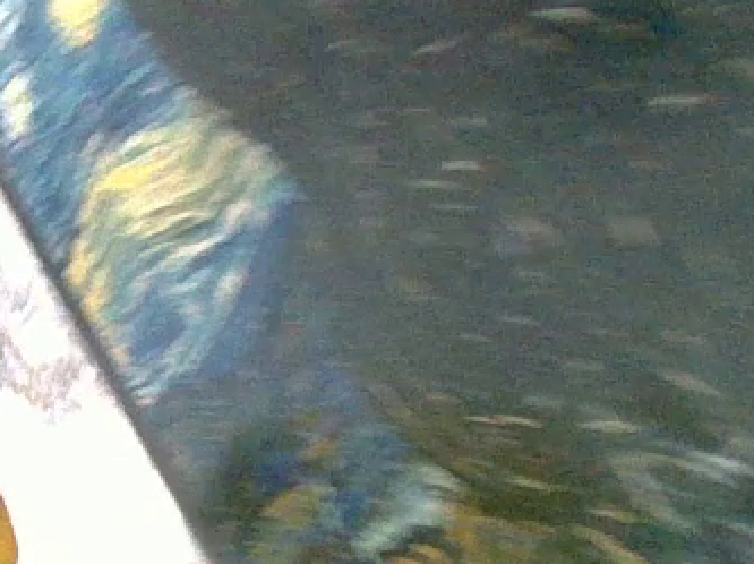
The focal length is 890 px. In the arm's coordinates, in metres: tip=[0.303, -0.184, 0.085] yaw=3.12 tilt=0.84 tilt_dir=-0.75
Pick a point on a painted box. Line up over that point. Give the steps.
Painted box: at (571, 107)
Spot straight below the gripper: (456, 532)
Offset right in the picture ~ 0.027 m
Offset up in the picture ~ 0.040 m
Picture right, in the arm's axes = (cos(yaw), sin(yaw)) = (cos(3.12), sin(3.12)) = (-1.000, 0.022)
Picture up, in the arm's axes = (-sin(yaw), cos(yaw)) = (-0.022, -1.000)
Move = offset right * picture right + offset up * picture up = 0.027 * (-1.000, 0.022) + 0.040 * (-0.022, -1.000) = (-0.028, -0.039) m
New position = tip + move = (0.303, -0.184) + (-0.028, -0.039) = (0.275, -0.223) m
Distance to move = sqrt((-0.028)**2 + (-0.039)**2) = 0.048 m
Already lined up (within 0.02 m)? 0.048 >= 0.02, so no
